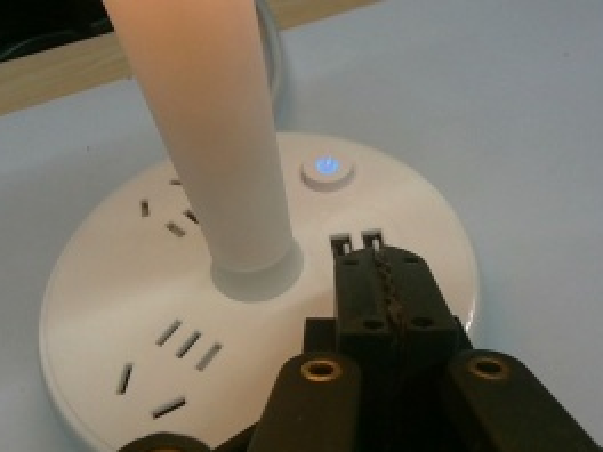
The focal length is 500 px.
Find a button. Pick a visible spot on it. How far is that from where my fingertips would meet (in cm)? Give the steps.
Where the fingertips would meet: pixel (371, 307), depth ≈ 11.4 cm
Button: pixel (327, 167), depth ≈ 15.0 cm
Ahead = object depth - fingertip depth = 15.0 - 11.4 = 3.6 cm
Right of the fingertips ≈ -1.0 cm
Down from the fingertips ≈ -4.0 cm
Distance = sqrt(ahead^2 + right^2 + down^2) = sqrt(3.6^2 + (-1.0)^2 + (-4.0)^2) = 5.5 cm
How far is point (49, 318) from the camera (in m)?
0.13
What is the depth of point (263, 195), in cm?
10.4
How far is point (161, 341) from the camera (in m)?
0.12
